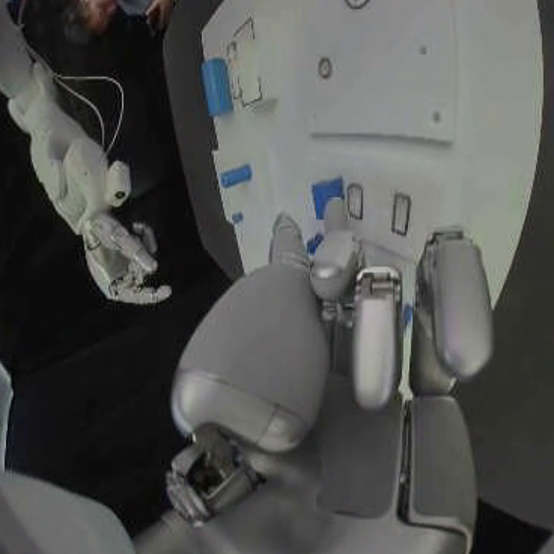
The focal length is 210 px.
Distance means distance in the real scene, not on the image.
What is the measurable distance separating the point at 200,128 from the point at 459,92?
1.458ft

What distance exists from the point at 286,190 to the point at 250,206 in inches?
3.60

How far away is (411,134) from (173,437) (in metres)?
0.885

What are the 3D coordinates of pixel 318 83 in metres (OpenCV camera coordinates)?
(0.030, -0.119, 0.128)

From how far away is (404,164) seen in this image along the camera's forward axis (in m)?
0.108

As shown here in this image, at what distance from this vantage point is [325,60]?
0.373ft

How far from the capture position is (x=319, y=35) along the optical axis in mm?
107

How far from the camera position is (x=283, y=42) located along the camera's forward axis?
139 mm

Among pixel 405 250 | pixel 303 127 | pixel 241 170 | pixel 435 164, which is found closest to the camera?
pixel 435 164

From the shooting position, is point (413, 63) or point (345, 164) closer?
point (413, 63)

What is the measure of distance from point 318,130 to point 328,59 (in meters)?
0.047

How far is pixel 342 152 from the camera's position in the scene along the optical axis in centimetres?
14.3

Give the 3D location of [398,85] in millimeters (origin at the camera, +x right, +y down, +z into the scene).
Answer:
(70, -89, 85)

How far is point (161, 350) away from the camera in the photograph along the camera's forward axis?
91.8 centimetres

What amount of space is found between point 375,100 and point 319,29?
0.066 meters

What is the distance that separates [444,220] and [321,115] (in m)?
0.110

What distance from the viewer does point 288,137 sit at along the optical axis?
185 millimetres

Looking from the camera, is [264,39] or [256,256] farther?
[256,256]

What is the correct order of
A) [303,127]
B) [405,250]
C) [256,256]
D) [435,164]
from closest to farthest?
[435,164] → [405,250] → [303,127] → [256,256]

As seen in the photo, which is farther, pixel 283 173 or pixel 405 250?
pixel 283 173

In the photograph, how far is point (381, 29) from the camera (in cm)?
7.5

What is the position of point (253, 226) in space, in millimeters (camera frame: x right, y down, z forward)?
(-36, -62, 311)

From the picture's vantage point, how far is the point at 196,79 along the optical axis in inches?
12.49
